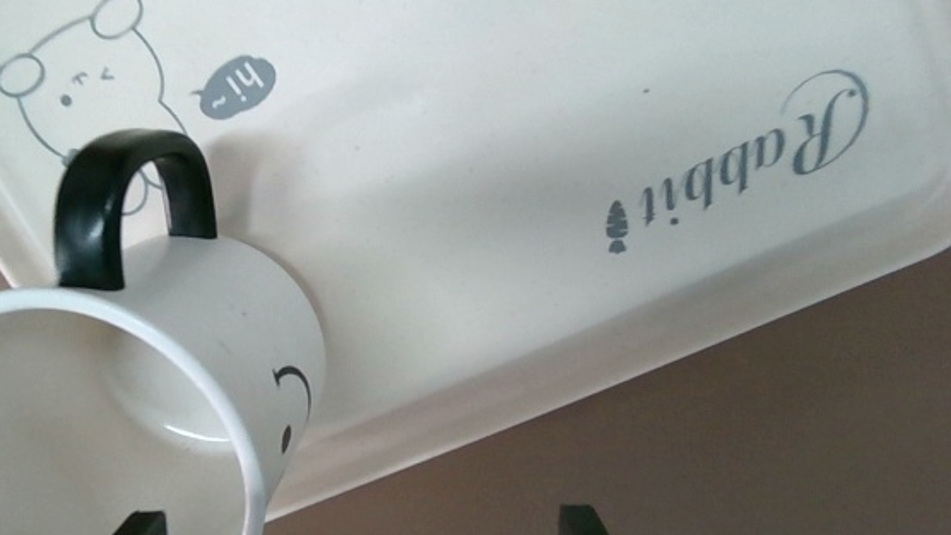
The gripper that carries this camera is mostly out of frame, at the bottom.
Q1. From the jaws, how far left or right is the cup at (154, 383)? Reply in plain English.
A1. The left-right offset of the cup at (154, 383) with respect to the end effector is 7.9 cm left.

Q2. Say the move that gets the fingers lined up with the tray at (565, 118). Reply in plain English.
A2. The horizontal and vertical correction to target the tray at (565, 118) is 5.9 cm right and 10.6 cm up.

Q3. What lateral correction lines the TCP up with the black loop handle at (101, 171)? Reply in plain English.
A3. The side offset from the fingertips to the black loop handle at (101, 171) works out to 6.3 cm left.

Q4. Compute the distance along the gripper's forward axis from the finger tips to the cup at (154, 383). Reply in plain English.
A4. The along-axis distance from the fingertips to the cup at (154, 383) works out to 6.9 cm.

